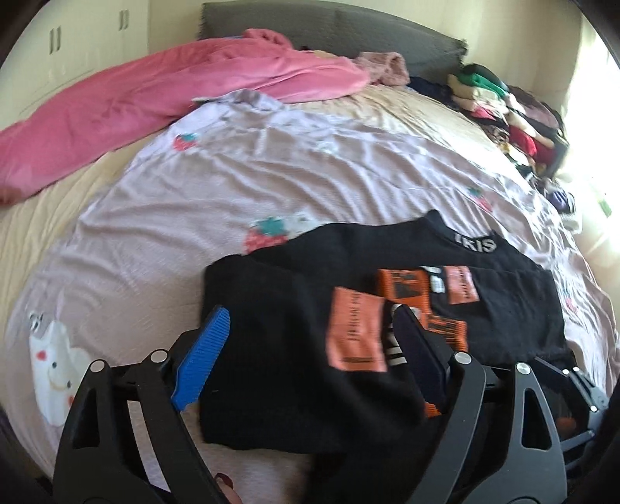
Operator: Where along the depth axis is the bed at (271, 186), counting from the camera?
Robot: 296 mm
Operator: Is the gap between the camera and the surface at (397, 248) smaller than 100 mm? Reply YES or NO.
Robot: NO
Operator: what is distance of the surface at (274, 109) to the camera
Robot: 550 mm
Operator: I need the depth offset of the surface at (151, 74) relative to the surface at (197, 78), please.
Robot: 93 mm
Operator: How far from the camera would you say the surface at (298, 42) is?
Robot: 1311 mm
